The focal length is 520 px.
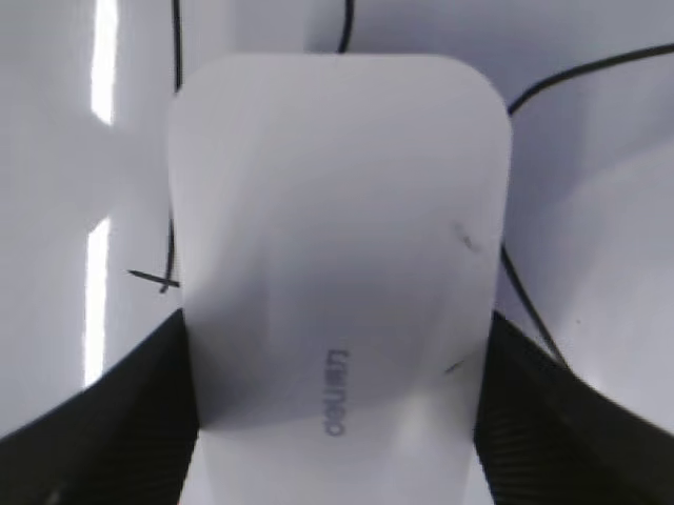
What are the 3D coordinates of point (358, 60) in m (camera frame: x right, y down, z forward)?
(0.003, -0.030, 0.088)

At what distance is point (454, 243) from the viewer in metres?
0.10

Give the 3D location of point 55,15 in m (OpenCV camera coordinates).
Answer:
(-0.080, -0.061, 0.146)

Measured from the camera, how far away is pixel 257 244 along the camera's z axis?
0.10 m

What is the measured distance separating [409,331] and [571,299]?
0.251ft

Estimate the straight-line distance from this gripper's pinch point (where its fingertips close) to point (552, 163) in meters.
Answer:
0.07

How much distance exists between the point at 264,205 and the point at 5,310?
0.493 feet

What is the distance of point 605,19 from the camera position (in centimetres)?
12.4

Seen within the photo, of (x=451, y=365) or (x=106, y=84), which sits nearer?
(x=451, y=365)

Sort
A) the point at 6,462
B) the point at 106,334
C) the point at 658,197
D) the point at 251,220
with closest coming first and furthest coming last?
the point at 6,462
the point at 251,220
the point at 658,197
the point at 106,334

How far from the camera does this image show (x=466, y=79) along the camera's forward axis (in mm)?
89

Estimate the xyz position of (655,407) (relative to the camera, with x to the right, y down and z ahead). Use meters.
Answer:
(0.100, 0.055, 0.165)

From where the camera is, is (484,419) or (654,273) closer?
(484,419)

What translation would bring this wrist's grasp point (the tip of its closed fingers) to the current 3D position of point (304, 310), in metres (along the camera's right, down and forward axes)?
(-0.006, -0.010, -0.020)

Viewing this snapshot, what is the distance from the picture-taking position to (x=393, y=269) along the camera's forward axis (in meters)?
0.10

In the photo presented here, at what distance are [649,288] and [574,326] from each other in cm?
2.3

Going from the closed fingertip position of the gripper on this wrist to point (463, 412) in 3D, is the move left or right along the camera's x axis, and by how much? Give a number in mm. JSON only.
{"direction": "right", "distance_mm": 26}

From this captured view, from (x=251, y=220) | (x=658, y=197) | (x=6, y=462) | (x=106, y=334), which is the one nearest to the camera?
(x=6, y=462)

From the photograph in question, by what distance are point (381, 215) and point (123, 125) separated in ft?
0.32

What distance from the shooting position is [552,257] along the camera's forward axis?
5.90 inches

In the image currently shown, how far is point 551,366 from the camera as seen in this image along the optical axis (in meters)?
0.09

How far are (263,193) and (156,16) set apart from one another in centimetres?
7.8

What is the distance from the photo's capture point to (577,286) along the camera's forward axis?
0.15 meters

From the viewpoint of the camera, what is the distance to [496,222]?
9.5 centimetres

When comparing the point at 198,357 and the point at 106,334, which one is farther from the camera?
the point at 106,334

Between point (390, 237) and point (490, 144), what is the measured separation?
0.02 m

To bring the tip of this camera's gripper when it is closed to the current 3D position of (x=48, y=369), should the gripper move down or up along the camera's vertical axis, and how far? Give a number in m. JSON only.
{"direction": "down", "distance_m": 0.027}
